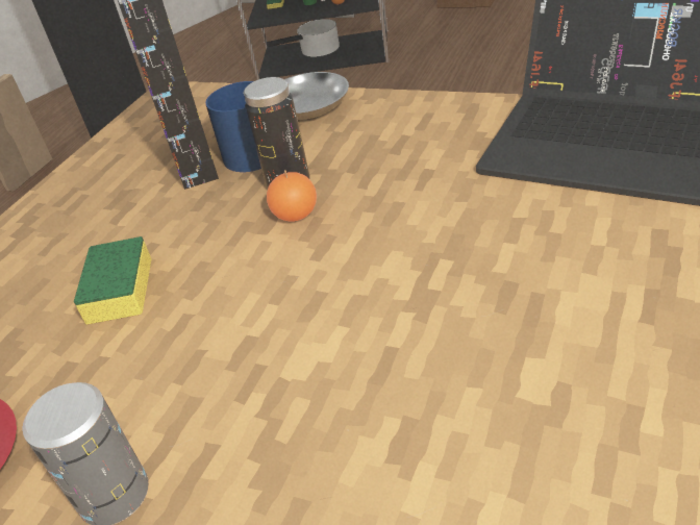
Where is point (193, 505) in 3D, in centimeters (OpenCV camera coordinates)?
(-13.8, 21.4, 62.7)

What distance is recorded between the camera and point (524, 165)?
3.057ft

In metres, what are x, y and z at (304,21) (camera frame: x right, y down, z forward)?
(-0.180, -0.952, 2.834)

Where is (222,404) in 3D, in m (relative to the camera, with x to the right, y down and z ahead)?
(-0.127, 0.142, 0.712)

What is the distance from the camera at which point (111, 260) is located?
0.86 meters

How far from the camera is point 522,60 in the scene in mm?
2753

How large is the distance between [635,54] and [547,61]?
0.389 ft

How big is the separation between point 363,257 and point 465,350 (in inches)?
7.57

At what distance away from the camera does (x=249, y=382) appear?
2.391 ft

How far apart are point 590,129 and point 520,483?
21.61 inches

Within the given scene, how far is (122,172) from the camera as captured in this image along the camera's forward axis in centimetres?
110.6

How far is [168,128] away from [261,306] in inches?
12.59

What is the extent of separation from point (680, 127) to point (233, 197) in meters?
0.60

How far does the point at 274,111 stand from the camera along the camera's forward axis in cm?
90.2

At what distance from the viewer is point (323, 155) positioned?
1051 millimetres

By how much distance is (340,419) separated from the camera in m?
0.68

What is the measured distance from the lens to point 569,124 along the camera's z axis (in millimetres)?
988

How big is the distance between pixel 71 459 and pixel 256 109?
0.50 meters
